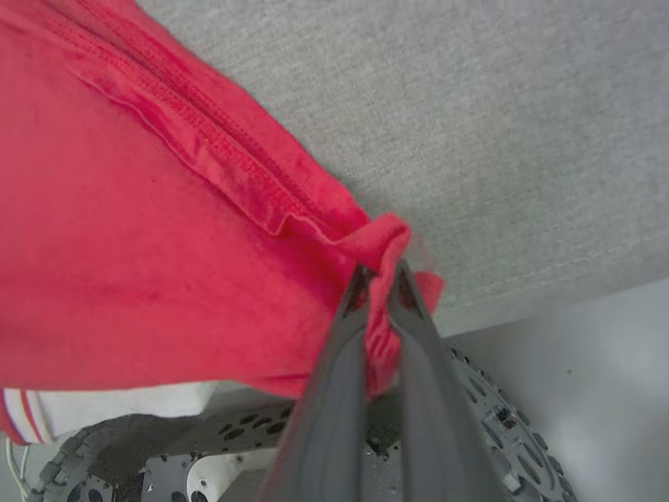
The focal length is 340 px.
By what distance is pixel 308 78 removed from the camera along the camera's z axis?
0.388ft

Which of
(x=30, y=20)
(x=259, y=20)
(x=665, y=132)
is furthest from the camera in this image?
(x=30, y=20)

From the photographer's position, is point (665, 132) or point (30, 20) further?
point (30, 20)

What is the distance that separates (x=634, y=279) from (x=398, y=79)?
4.13 inches

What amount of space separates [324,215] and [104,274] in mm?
107

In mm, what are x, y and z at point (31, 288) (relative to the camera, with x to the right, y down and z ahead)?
(-144, 18, 175)

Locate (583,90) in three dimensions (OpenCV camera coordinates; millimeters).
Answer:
(76, -49, 93)

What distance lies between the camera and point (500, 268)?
0.374 ft

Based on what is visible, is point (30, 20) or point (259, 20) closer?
point (259, 20)

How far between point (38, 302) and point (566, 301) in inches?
9.12

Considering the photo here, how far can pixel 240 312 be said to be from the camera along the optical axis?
5.57 inches

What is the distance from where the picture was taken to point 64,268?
167 millimetres

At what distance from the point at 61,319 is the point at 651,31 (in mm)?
256

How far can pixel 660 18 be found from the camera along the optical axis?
0.276 feet

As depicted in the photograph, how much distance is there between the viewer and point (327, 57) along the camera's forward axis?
4.55 inches

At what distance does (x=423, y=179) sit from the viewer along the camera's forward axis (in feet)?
0.368

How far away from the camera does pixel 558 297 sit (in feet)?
0.364
